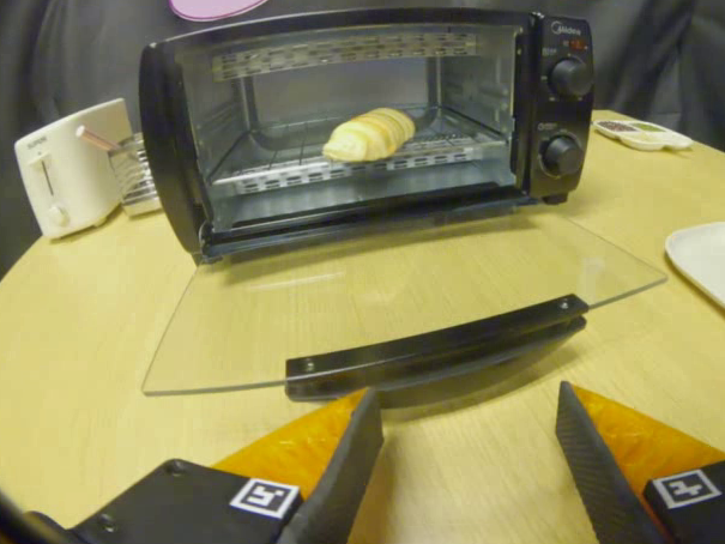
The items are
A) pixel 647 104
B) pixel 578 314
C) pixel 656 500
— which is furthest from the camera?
pixel 647 104

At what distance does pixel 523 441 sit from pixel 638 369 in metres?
0.08

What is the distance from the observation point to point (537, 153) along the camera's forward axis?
28.6 centimetres

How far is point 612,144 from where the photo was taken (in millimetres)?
502

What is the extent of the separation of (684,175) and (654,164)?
5.0 centimetres

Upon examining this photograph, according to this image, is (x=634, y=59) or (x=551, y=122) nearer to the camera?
(x=551, y=122)

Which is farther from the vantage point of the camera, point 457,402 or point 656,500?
point 457,402

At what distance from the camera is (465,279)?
0.26 meters

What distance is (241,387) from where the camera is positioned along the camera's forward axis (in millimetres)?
204

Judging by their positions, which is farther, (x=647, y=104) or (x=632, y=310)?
(x=647, y=104)

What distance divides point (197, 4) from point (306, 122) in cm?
48.6

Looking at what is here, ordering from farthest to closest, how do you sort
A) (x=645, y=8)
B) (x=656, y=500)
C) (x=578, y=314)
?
(x=645, y=8) → (x=578, y=314) → (x=656, y=500)

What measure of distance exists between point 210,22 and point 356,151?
2.037ft

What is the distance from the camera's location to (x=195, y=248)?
296 mm

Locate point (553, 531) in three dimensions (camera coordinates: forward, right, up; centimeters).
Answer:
(11.1, 6.4, -12.4)

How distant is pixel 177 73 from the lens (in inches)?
8.42

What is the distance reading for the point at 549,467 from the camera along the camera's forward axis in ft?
0.45

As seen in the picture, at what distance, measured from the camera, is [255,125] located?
16.19 inches

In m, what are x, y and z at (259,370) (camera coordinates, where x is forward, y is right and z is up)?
(0.213, -0.061, -0.063)

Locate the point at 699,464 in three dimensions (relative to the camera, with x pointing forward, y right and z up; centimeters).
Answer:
(6.4, 8.4, -6.5)

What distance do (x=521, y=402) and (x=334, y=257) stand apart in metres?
0.18

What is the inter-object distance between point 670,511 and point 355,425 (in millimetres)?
98

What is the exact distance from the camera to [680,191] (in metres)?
0.34
